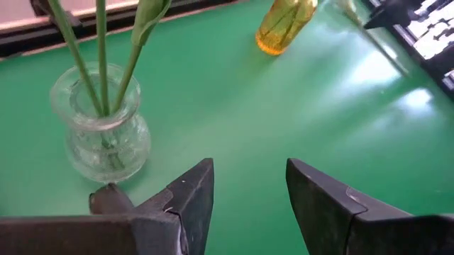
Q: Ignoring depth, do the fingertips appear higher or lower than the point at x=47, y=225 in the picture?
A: Higher
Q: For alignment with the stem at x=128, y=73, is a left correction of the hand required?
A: Yes
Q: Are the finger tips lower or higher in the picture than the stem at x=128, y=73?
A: Lower
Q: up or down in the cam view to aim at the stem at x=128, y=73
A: up
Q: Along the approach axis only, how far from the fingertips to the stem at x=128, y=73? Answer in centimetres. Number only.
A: 3.5
